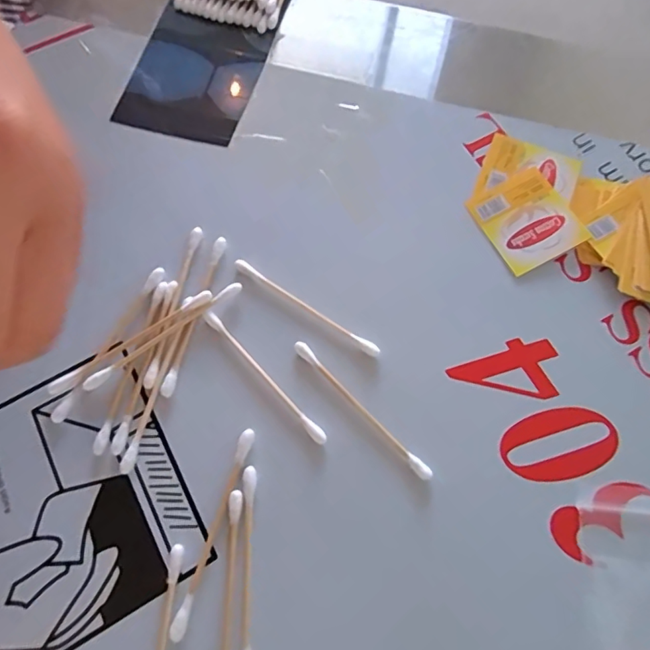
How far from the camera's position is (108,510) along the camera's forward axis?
0.187 metres

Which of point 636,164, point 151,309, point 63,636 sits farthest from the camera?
point 636,164

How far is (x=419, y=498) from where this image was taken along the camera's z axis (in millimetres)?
187

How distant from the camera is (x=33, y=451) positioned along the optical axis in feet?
0.637

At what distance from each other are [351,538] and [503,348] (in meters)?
0.096

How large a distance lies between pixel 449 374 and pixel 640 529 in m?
0.087

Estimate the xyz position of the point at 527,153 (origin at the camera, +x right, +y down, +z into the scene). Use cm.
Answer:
(9.7, -8.2, 24.2)

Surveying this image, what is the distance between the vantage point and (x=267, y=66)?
26.3 cm

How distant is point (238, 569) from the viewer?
178 mm

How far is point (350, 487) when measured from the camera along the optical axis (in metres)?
0.190

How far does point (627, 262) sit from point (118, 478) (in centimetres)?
22.4

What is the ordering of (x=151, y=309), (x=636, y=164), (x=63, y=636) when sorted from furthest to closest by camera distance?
(x=636, y=164), (x=151, y=309), (x=63, y=636)

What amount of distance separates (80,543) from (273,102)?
0.693ft

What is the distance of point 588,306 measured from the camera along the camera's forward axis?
0.215 meters

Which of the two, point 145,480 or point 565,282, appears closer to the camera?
point 145,480

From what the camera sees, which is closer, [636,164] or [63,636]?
[63,636]

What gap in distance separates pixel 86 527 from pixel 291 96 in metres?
0.213

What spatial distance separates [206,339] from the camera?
20.8 centimetres

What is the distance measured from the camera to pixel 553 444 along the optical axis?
196 millimetres

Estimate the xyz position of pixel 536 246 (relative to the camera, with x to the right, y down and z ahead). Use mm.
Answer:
(93, -35, 224)

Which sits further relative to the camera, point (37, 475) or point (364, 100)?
point (364, 100)

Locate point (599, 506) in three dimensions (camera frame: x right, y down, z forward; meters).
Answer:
(0.101, 0.066, 0.187)
